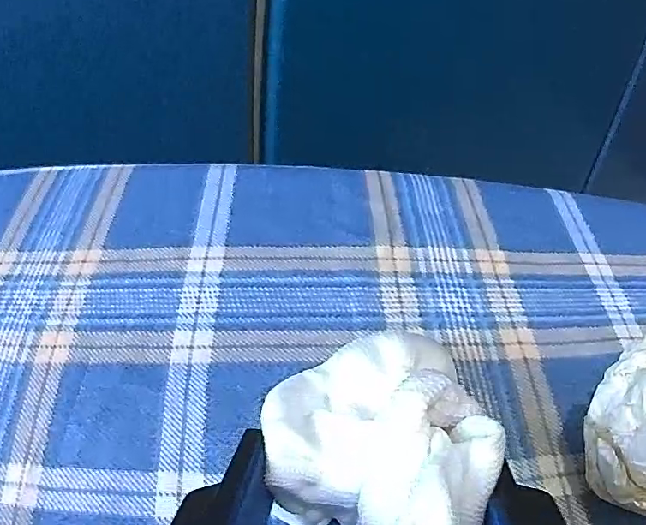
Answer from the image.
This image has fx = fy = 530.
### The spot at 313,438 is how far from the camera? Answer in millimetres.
104 millimetres.

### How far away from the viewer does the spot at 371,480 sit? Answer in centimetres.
9.6 centimetres.

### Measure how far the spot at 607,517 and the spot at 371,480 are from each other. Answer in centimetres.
7.9 centimetres.

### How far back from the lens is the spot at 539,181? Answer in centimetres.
63.5 centimetres.

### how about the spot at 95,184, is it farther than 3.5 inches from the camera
Yes.

